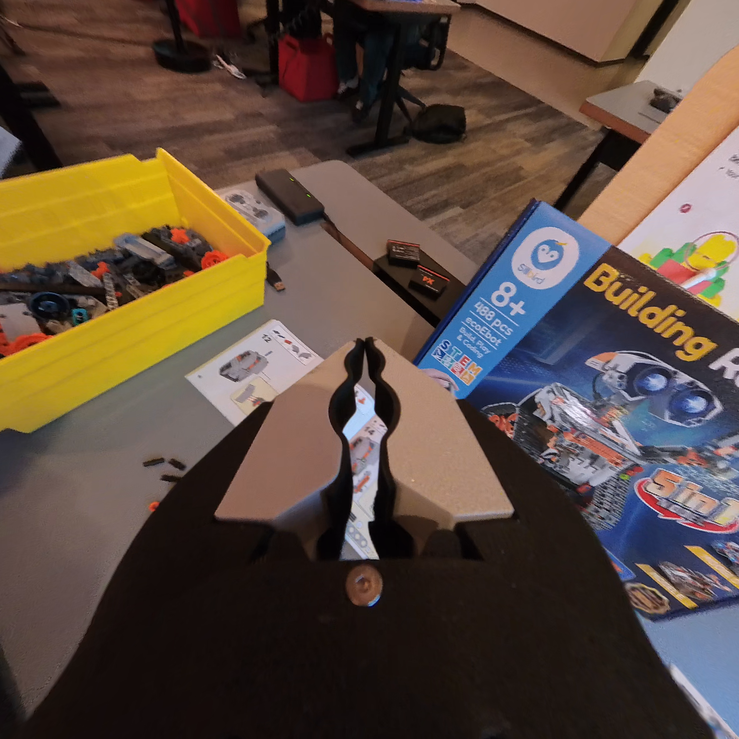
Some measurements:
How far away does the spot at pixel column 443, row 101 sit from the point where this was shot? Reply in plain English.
I'd say 9.6ft.
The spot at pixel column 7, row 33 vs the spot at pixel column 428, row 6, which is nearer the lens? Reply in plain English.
The spot at pixel column 428, row 6, it seems.
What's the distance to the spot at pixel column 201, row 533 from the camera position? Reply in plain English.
Depth: 0.2ft.
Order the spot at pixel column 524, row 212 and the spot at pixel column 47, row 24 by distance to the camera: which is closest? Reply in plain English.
The spot at pixel column 524, row 212, by the look of it.
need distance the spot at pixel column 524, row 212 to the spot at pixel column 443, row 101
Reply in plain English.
I get 12.0ft.
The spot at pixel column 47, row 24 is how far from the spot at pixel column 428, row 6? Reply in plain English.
Straight line: 9.0ft.
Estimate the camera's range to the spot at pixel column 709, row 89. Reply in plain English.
0.7ft or so.
